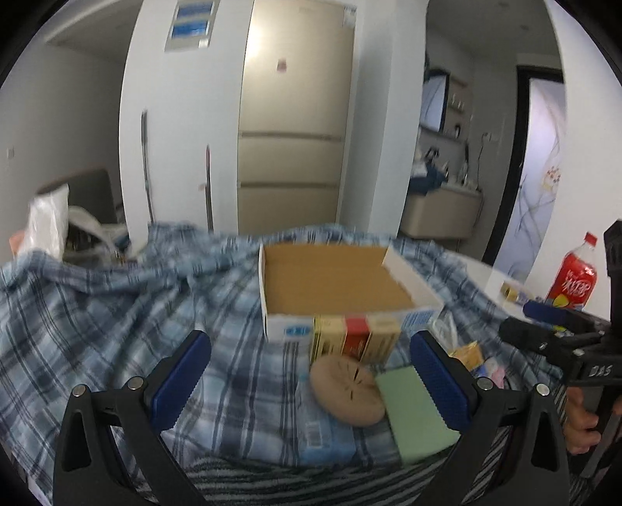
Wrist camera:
Quick one: depth of the surface at (239, 134)? 94.5 cm
Camera distance of the surface at (144, 316)? 25.4 cm
Find which of the surface at (182, 239) and the surface at (483, 320) lies farther from the camera. The surface at (182, 239)
The surface at (360, 276) is it farther from camera than the surface at (279, 345)? Yes or no? Yes
Tell me the distance from the viewpoint to the surface at (474, 95). 144.7 cm
Length of the straight line joining the surface at (360, 276) and the surface at (483, 320)? 23.4 cm
Straight-line distance, the surface at (182, 239) to the surface at (474, 95)? 259.0 cm
Find the real distance, not the image one, between the surface at (239, 134) and the surface at (279, 345). 101.1 cm
